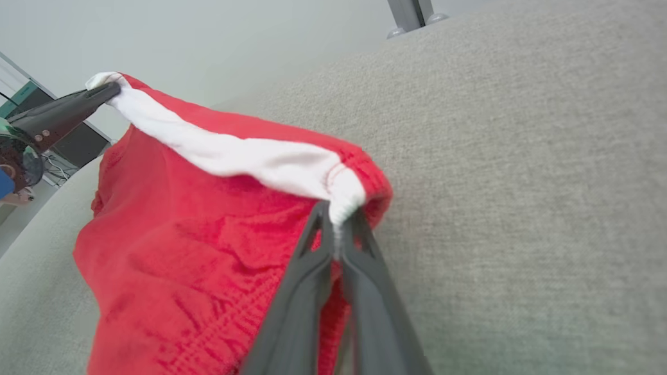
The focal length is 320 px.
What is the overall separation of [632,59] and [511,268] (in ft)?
0.390

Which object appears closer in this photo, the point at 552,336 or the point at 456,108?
the point at 552,336

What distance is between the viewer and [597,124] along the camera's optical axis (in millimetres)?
123

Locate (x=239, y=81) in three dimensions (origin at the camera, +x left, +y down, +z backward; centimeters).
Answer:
(21.4, -24.3, -71.9)

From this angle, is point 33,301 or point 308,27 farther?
point 308,27

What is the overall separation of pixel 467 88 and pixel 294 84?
0.170 meters

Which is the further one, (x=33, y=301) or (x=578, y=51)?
(x=33, y=301)

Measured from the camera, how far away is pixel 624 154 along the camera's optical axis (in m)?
0.111

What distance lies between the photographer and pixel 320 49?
614 mm

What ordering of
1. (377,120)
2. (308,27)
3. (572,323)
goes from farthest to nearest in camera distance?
(308,27) > (377,120) > (572,323)

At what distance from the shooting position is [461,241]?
119 millimetres

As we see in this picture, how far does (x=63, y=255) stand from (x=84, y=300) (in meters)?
0.111

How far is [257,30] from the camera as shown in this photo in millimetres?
612

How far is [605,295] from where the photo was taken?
8.8 cm

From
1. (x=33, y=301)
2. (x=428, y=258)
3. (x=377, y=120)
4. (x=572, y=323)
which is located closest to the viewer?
(x=572, y=323)

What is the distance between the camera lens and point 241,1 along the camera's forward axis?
57.4cm

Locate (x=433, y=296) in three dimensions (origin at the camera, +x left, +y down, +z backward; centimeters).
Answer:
(-3.6, 3.9, -11.2)

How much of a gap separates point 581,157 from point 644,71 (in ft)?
0.185

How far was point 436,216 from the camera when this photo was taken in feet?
0.431

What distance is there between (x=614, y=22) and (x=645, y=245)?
133 mm

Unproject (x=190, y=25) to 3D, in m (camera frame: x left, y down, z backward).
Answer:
(0.287, -0.328, -0.635)

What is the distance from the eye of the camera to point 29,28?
72.3 cm

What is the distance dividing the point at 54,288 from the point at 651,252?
38.6 centimetres
